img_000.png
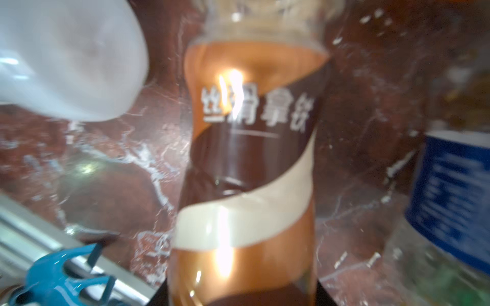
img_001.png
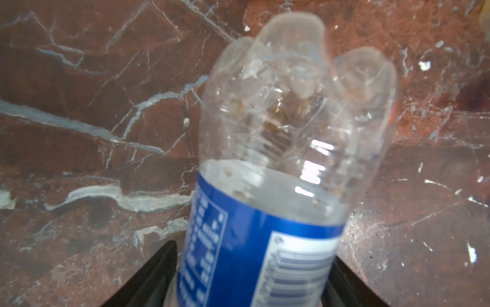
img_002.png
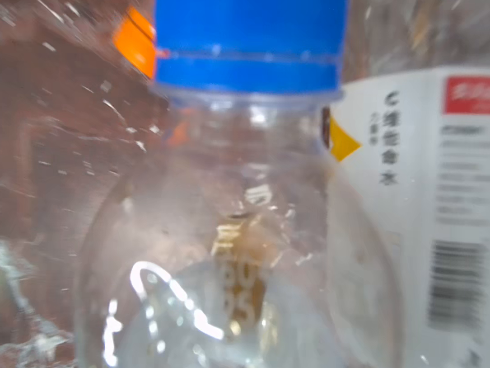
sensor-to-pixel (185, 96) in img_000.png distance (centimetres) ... 10.8
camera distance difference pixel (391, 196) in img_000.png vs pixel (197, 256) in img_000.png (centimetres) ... 5.5
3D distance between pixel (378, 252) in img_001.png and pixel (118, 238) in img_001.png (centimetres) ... 16.0
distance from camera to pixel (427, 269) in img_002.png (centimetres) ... 10.4
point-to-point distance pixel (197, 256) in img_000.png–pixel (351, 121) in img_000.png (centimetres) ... 10.3
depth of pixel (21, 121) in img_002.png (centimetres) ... 18.1
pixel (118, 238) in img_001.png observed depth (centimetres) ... 10.4
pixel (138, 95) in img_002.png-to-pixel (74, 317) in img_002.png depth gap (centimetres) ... 2.7
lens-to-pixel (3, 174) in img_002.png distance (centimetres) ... 18.8
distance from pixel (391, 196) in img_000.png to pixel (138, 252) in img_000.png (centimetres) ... 19.6
